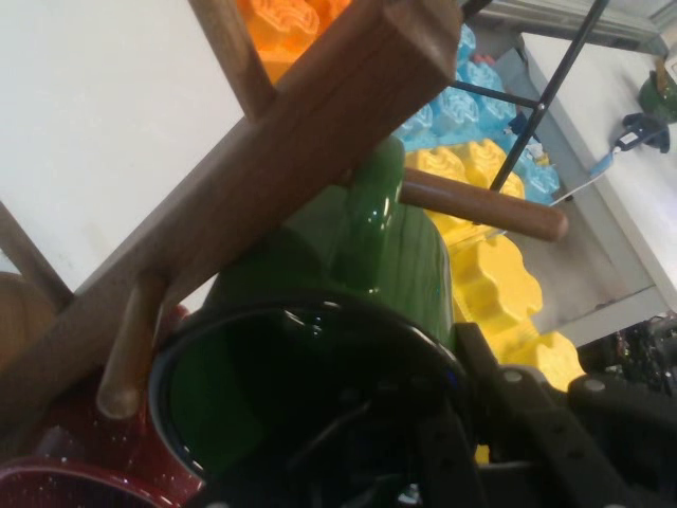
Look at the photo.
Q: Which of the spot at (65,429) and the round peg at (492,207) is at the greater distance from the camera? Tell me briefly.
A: It's the spot at (65,429).
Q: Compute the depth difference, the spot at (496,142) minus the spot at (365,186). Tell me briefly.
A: 1089 mm, approximately.
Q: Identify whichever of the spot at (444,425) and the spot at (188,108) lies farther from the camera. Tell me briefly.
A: Looks like the spot at (188,108).
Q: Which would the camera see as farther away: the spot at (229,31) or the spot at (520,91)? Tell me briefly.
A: It's the spot at (520,91).
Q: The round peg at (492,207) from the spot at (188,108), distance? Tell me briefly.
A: Roughly 415 mm.
